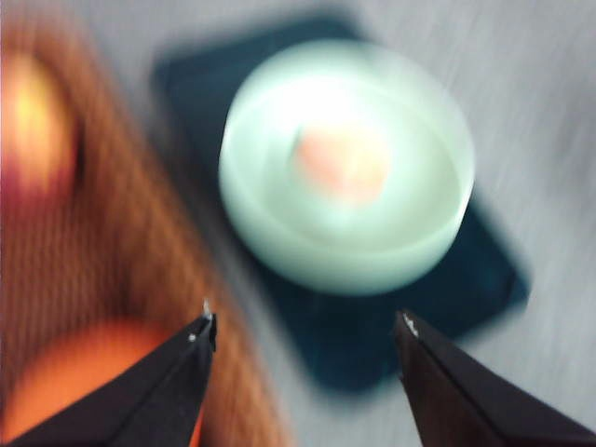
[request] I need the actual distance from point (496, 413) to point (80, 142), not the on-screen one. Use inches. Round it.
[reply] 9
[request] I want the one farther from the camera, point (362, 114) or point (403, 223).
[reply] point (362, 114)
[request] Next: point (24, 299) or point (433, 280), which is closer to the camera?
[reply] point (24, 299)
